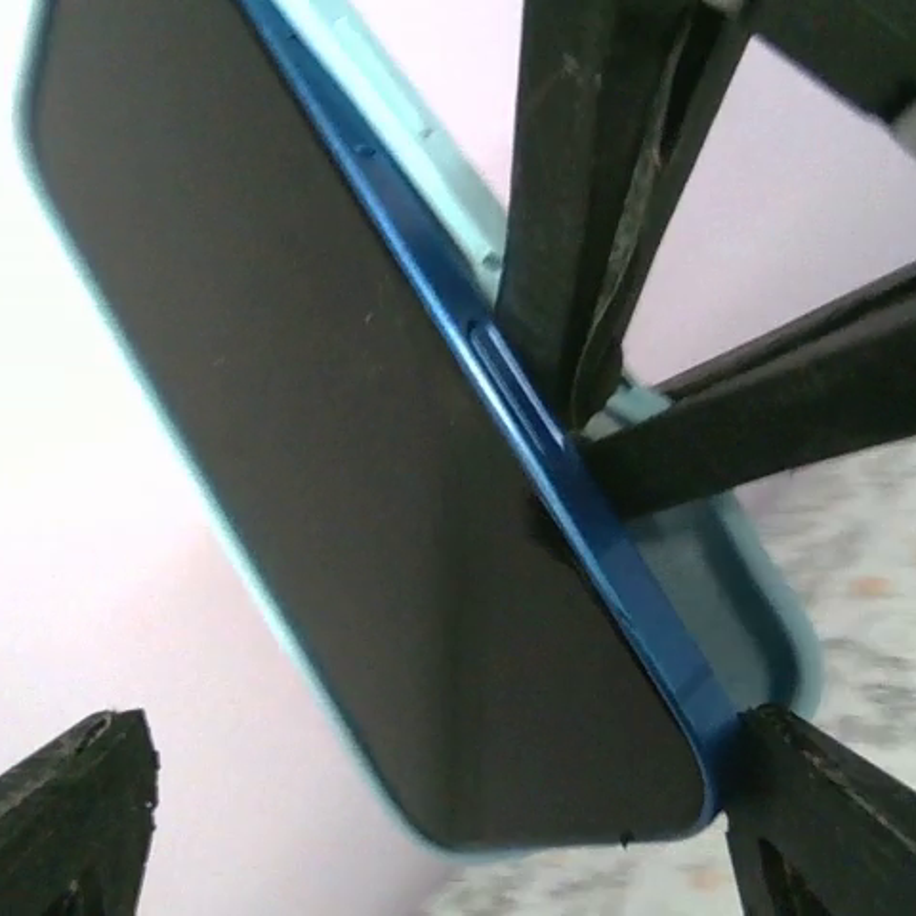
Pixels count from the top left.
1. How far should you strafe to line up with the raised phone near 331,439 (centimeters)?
For the raised phone near 331,439: 1.5 cm left.
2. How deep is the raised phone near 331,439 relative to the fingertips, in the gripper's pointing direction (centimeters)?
3.5 cm along the approach axis.
